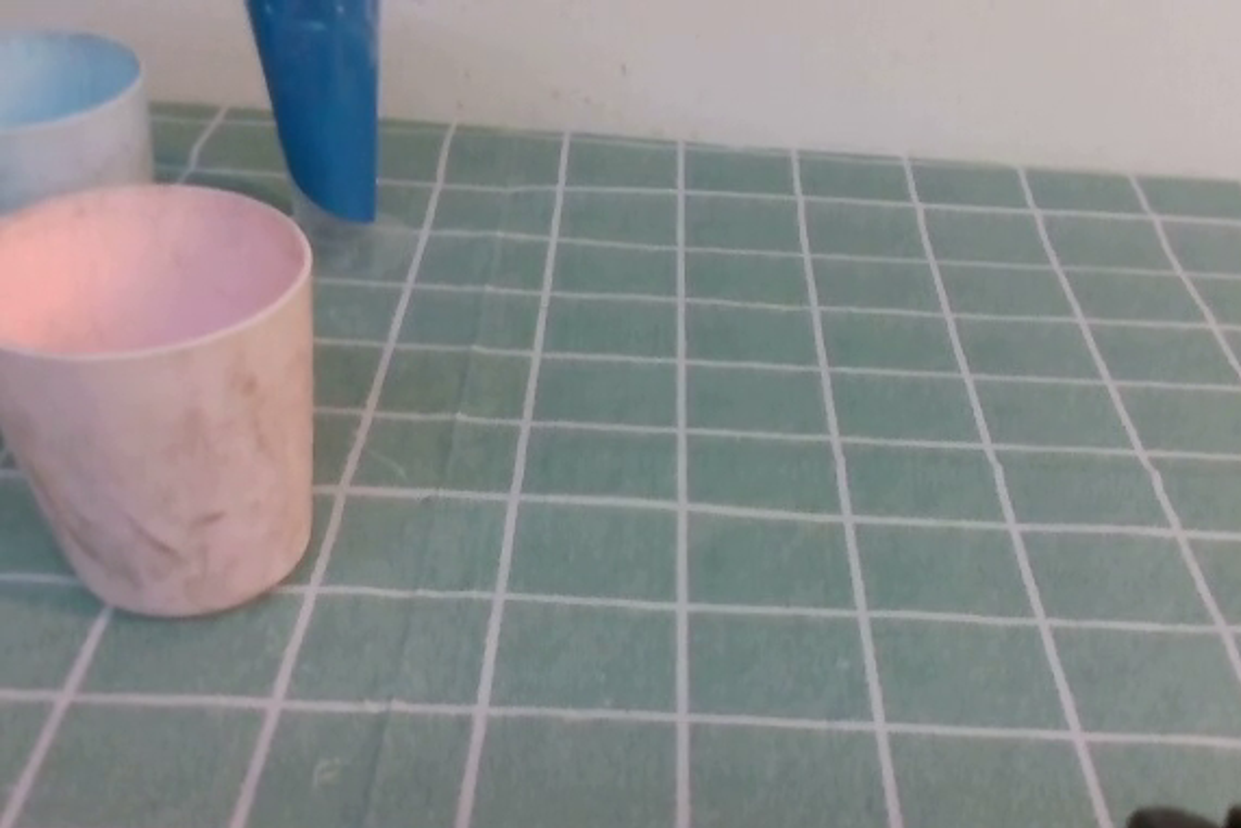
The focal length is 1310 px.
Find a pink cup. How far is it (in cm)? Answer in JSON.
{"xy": [157, 392], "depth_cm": 27.2}
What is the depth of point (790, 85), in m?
0.533
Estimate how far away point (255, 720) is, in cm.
29.4
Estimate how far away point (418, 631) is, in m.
0.318
